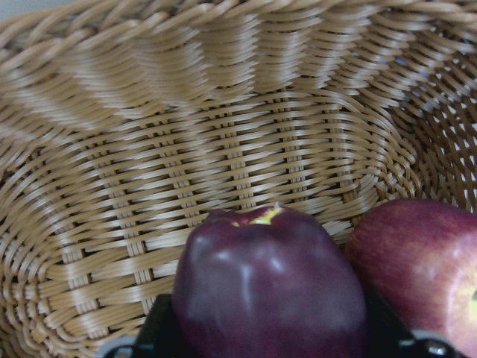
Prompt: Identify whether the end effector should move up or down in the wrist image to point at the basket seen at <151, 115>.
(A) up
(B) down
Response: A

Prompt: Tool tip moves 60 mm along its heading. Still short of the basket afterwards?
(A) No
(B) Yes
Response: A

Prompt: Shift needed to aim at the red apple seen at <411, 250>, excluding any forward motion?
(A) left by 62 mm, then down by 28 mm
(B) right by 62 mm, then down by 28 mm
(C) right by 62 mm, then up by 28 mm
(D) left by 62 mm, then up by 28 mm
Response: C

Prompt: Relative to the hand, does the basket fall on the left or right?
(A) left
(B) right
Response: A

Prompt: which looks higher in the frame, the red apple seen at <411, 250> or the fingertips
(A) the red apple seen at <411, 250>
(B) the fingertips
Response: A

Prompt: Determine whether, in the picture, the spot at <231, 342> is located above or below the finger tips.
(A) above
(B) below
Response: B

